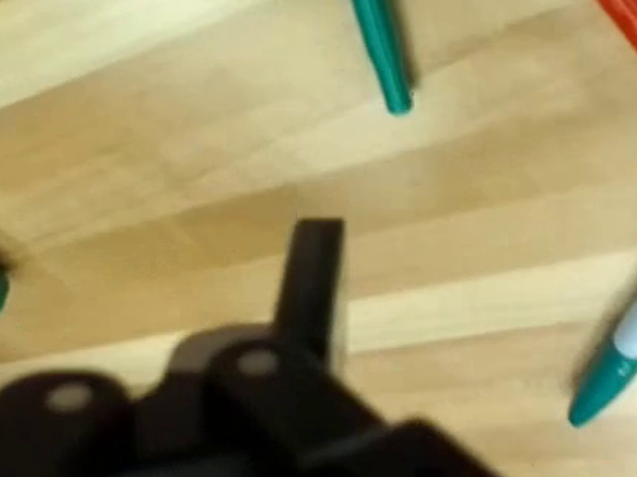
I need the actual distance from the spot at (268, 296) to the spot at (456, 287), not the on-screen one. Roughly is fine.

~6 centimeters

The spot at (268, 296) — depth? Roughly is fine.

~34 centimeters

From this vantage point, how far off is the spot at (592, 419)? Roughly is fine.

~33 centimeters

